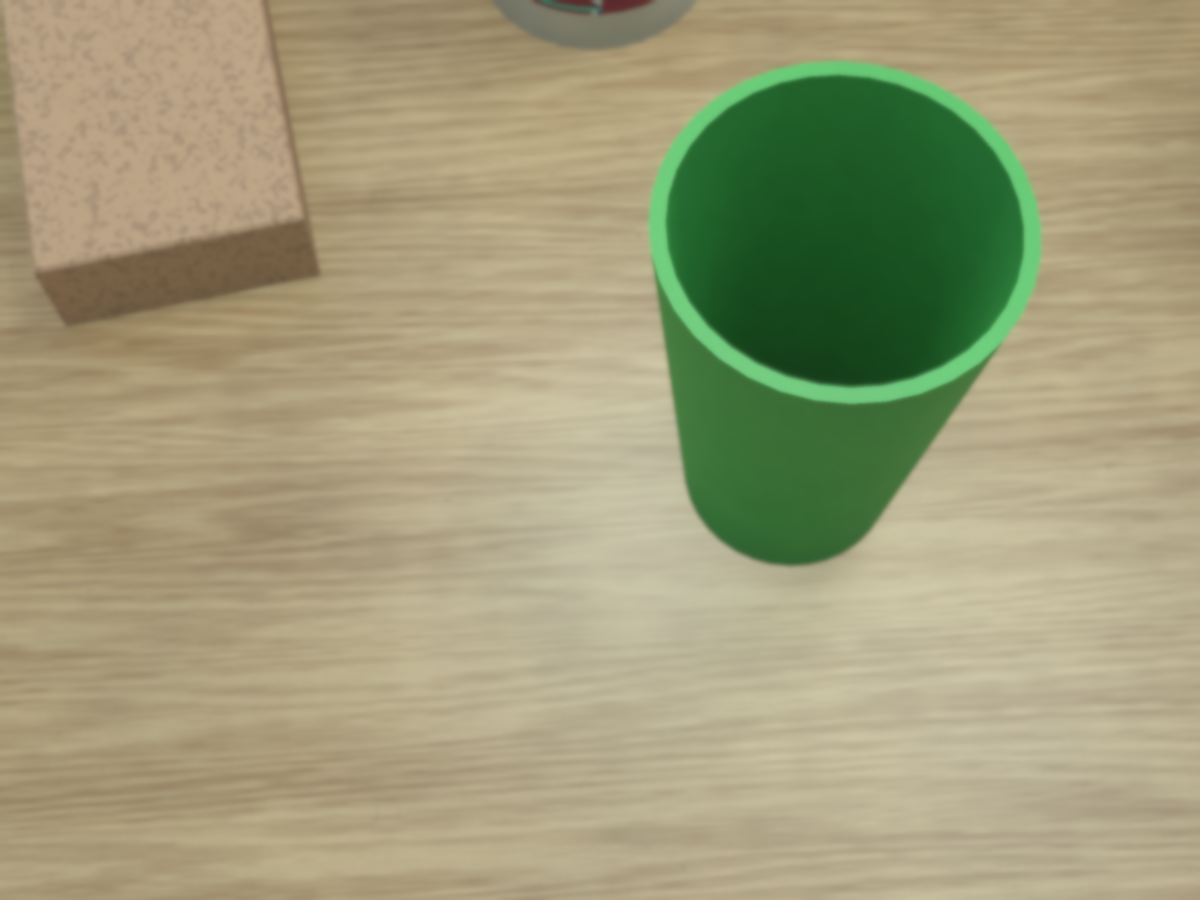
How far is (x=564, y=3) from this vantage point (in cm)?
45.6

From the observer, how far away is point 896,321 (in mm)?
391

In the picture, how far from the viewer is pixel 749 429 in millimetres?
336

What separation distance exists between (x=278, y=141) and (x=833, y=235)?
0.449 feet

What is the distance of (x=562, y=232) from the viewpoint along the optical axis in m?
0.45

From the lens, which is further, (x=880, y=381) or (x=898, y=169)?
(x=880, y=381)

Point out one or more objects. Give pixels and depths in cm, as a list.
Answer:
- cup [830, 287]: 39.6 cm

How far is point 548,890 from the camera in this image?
389 mm

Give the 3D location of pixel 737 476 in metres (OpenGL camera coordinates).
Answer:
(0.028, -0.005, -0.366)

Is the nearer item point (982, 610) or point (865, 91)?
point (865, 91)

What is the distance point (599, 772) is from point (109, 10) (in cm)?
21.9

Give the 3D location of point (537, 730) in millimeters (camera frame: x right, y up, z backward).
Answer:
(-14, -62, -403)

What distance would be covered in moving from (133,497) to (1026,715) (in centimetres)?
21.0

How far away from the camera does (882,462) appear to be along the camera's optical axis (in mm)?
347

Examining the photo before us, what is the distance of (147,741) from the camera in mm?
402

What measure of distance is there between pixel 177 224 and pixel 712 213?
0.14 meters

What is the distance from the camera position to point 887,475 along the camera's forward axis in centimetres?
36.0

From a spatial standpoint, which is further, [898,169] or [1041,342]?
[1041,342]
